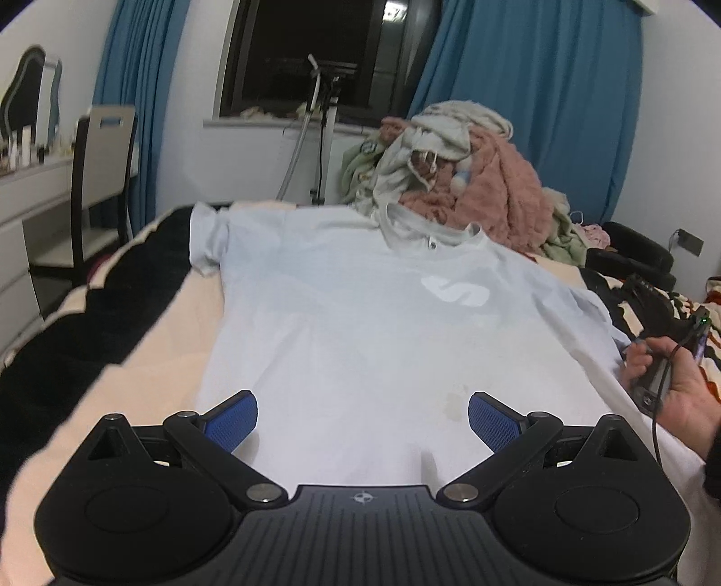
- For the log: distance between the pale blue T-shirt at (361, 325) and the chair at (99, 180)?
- 1.173 m
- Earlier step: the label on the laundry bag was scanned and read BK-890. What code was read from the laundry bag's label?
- The laundry bag's label read BK-890.
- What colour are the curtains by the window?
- The curtains are blue.
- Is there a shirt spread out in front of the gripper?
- Yes, there is.
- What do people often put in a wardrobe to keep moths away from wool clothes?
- Cedar blocks or lavender sachets.
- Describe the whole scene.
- A pale shirt is laid out flat on a striped cover, with a black gripper at the bottom of the view. Behind it are a pile of soft fabrics, a window with long curtains, and a chair at a white table with a mirror. A person's hand holding a dark device with a cable is at the right.
